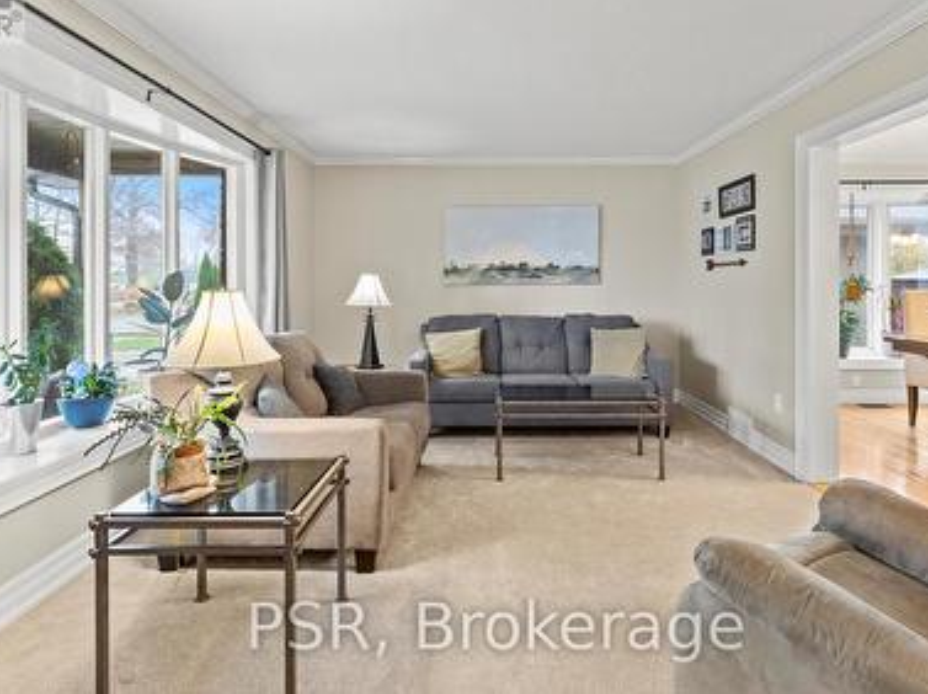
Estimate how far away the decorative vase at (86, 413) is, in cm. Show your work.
Edges: (58, 406), (113, 405)
Actual span ≈ 25.7 cm
Apparent span = sqrt((113 - 58)^2 + (406 - 405)^2) = 55 px
Focal length ≈ 630 px
Distance = focal length * actual span / apparent span = 630 * 25.7 / 55 = 294.4 cm
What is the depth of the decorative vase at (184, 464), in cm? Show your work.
Edges: (151, 474), (207, 462)
Actual span ≈ 17.2 cm
Apparent span = sqrt((207 - 151)^2 + (474 - 462)^2) = 57 px
Distance = focal length * actual span / apparent span = 630 * 17.2 / 57 = 190.1 cm
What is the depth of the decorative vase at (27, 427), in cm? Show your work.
Edges: (25, 402), (25, 455)
Actual span ≈ 21.5 cm
Apparent span = 455 - 402 = 53 px
Distance = focal length * actual span / apparent span = 630 * 21.5 / 53 = 255.6 cm
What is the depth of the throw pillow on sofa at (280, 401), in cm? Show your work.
Edges: (256, 411), (302, 411)
Actual span ≈ 21.4 cm
Apparent span = 302 - 256 = 46 px
Distance = focal length * actual span / apparent span = 630 * 21.4 / 46 = 293.1 cm
